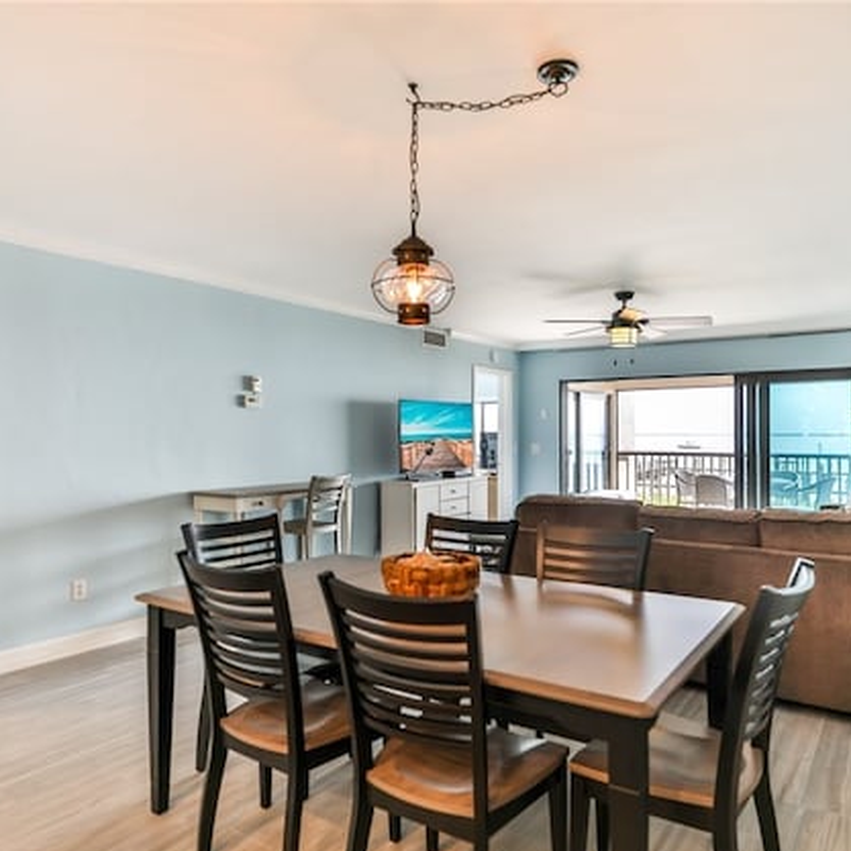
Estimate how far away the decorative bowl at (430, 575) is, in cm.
193.9
